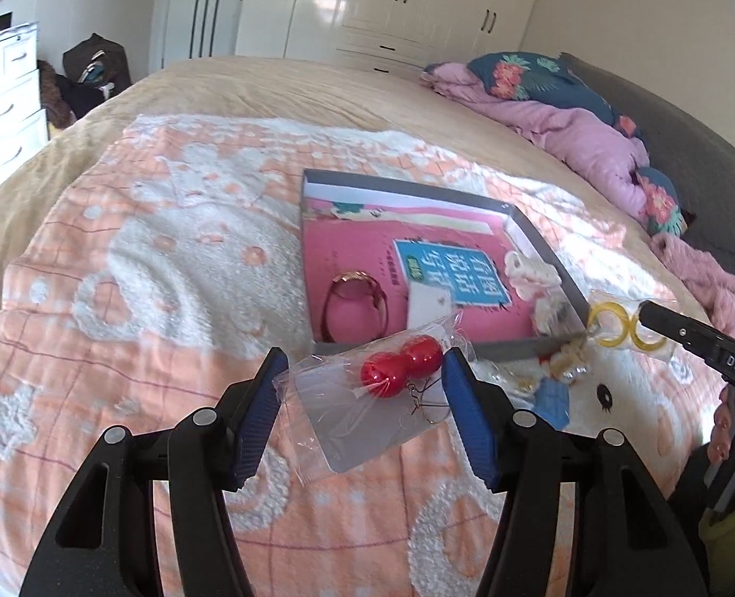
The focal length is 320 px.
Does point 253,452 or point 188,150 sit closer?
point 253,452

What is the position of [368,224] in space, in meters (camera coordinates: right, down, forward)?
(0.001, -0.081, 0.349)

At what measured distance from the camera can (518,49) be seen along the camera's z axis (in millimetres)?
2045

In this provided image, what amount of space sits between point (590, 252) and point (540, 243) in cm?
17.6

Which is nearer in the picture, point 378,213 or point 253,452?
point 253,452

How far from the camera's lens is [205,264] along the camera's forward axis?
254mm

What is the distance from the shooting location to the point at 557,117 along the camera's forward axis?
986 millimetres

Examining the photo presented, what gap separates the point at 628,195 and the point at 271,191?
1137mm

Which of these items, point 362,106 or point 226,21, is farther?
point 226,21

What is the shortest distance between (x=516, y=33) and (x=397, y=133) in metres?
2.755

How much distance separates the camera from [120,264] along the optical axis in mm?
221

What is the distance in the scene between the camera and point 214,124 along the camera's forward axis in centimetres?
46.6

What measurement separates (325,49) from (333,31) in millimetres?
166

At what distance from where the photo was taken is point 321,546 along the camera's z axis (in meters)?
0.137

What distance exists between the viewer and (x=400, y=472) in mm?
178

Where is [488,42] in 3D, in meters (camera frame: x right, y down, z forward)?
(1.071, -2.190, 1.996)

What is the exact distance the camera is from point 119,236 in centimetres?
24.1

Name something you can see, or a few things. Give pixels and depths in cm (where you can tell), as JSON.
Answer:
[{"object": "shallow box", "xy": [355, 244], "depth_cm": 31.9}, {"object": "clear packet", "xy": [364, 405]}, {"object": "hoops", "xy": [626, 326]}]
